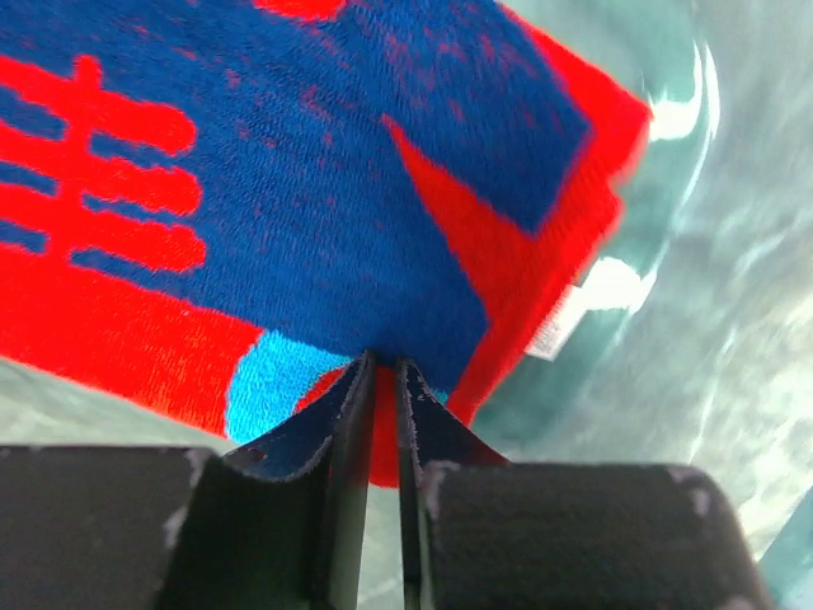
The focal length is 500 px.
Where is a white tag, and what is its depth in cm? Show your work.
Position in the image: (572, 314)
Edges: (537, 358), (583, 289)
Apparent span = sqrt((583 - 537)**2 + (358 - 289)**2) = 83 px
Physical span ~ 3.0 cm
Depth = focal length * physical span / apparent span = 500 * 3.0 / 83 = 18.1 cm
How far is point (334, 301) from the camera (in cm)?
14.8
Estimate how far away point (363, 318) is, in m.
0.149
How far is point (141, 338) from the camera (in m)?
0.148
